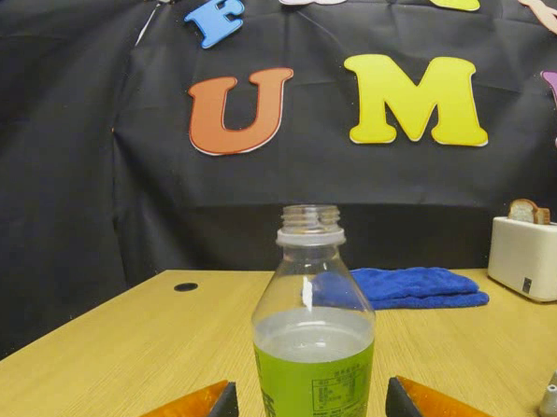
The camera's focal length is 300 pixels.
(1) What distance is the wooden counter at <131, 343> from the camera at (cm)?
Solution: Close to 34.2cm.
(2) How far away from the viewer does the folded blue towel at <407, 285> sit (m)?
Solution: I'd estimate 0.454m.
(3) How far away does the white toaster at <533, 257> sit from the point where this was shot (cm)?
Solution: Maybe 37.3cm.
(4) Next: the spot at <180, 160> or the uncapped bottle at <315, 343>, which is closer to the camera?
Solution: the uncapped bottle at <315, 343>
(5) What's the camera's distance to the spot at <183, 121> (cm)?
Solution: Around 79.2cm.
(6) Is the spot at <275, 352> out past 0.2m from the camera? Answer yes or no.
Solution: No.
